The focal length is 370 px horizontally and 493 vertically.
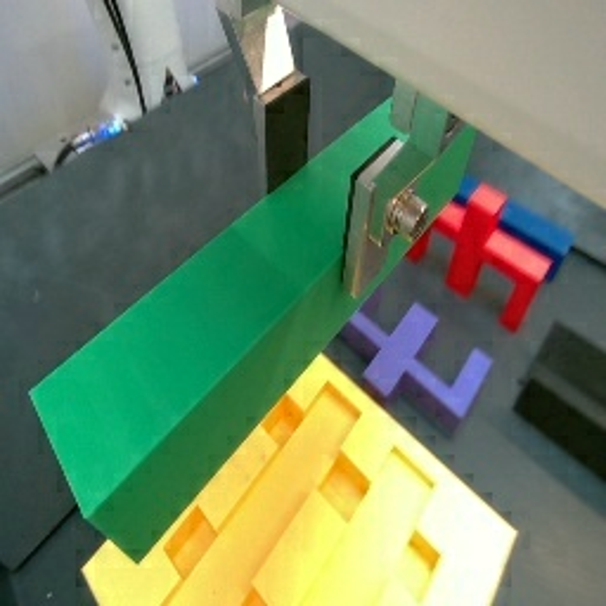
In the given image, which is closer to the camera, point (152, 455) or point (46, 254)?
point (152, 455)

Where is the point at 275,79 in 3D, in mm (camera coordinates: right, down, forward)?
(-7, -59, 127)

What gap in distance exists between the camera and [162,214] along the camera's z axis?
397 millimetres

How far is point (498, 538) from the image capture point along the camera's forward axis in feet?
0.90

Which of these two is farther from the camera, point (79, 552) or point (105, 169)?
point (105, 169)

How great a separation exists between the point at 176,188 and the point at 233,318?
0.33 metres

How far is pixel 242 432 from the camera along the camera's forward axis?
0.418ft

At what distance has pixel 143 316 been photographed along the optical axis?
0.374ft

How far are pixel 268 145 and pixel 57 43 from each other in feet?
2.41

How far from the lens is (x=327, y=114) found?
1.738 ft

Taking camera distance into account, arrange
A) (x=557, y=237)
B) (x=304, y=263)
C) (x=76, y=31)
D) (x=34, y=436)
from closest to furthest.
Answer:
(x=304, y=263) < (x=34, y=436) < (x=557, y=237) < (x=76, y=31)

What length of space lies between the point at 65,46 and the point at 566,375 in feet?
2.82

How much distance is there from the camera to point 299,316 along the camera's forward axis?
0.405 feet

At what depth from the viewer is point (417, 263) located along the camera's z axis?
498 mm

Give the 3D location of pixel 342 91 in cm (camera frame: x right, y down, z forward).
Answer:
(6.9, -23.9, 54.9)

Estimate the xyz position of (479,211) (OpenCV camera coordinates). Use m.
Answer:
(0.199, -0.076, 0.400)

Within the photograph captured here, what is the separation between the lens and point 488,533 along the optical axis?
0.28 m

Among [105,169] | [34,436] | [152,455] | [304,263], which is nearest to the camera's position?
[152,455]

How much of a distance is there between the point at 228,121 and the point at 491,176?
15.33 inches

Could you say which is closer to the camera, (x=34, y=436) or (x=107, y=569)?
(x=107, y=569)

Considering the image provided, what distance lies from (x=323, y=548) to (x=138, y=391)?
0.22 m

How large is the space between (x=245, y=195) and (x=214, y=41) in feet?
1.96

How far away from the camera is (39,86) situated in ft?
2.15
